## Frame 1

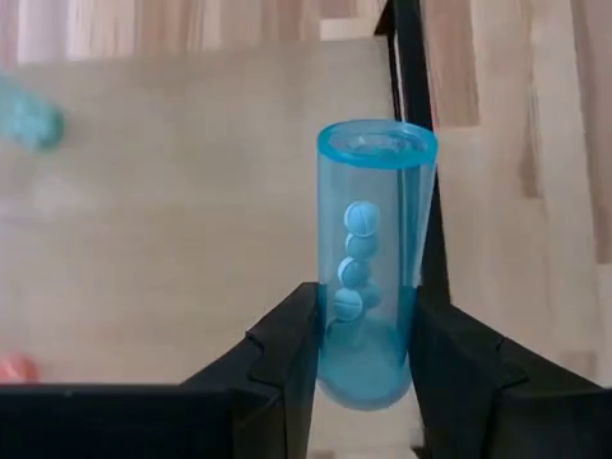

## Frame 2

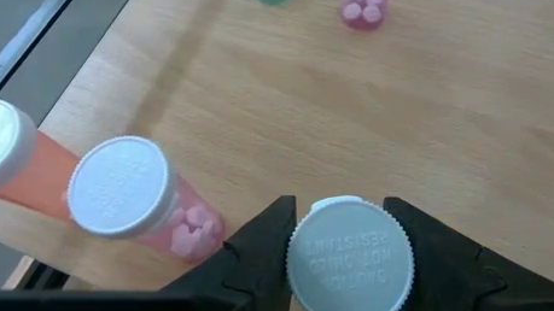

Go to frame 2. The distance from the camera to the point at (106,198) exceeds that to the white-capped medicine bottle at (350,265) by 0.9 inches.
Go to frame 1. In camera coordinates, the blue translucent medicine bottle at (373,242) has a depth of 3.3 inches.
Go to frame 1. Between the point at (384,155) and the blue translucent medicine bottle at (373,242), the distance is 0.7 inches.
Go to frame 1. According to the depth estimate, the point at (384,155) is 3.1 inches from the camera.
